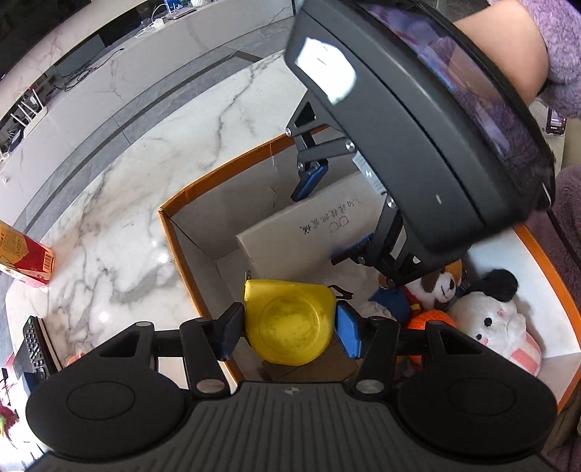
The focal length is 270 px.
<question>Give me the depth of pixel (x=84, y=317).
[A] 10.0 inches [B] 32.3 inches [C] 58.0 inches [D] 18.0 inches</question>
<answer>A</answer>
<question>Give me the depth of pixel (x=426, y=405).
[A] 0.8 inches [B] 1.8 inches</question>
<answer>B</answer>
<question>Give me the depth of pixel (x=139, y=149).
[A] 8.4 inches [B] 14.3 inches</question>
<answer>B</answer>
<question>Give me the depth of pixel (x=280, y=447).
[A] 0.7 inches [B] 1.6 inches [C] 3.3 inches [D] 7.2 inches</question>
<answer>B</answer>
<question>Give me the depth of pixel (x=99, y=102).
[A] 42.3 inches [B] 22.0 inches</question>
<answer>A</answer>
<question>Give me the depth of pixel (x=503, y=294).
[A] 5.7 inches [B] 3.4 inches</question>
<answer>A</answer>
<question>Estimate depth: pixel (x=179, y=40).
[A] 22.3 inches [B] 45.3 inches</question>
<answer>B</answer>
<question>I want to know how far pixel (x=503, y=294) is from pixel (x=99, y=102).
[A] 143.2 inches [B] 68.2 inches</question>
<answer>B</answer>
